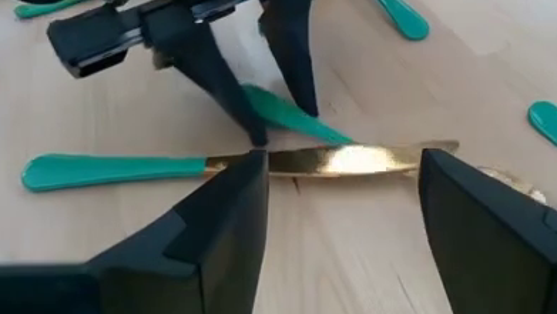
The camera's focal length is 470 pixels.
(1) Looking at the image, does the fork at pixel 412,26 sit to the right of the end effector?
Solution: Yes
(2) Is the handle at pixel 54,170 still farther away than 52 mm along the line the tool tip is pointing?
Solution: Yes
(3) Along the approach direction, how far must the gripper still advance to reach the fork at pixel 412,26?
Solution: 228 mm
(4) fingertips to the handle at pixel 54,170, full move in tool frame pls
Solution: Left: 145 mm / down: 68 mm / forward: 122 mm
